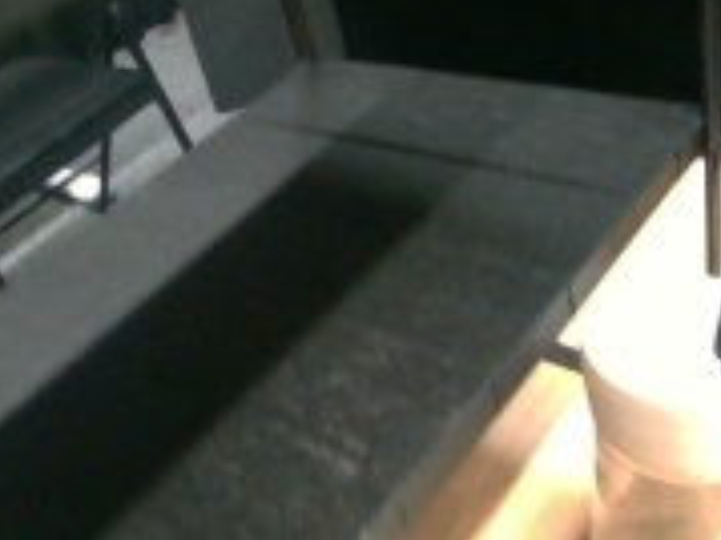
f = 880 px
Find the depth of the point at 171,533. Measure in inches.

8.3 in or so.

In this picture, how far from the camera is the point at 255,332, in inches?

It's roughly 10.3 in from the lens.

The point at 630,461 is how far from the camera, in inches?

10.5 in from the camera.

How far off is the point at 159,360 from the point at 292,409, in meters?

It's about 0.051 m.

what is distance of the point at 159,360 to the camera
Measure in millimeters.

262 mm.

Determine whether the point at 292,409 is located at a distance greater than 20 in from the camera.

no

